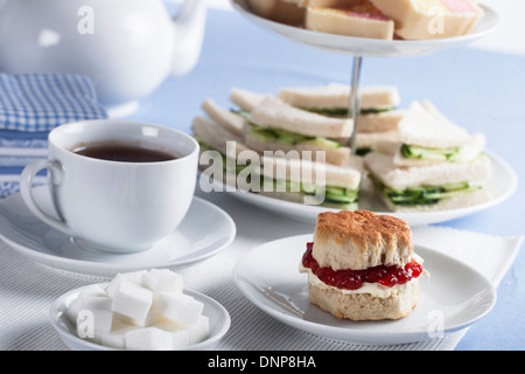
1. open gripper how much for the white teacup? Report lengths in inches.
3.2 inches
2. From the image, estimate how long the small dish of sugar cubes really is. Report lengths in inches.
3.8 inches
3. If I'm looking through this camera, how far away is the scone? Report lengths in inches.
29.0 inches
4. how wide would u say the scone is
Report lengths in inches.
2.7 inches
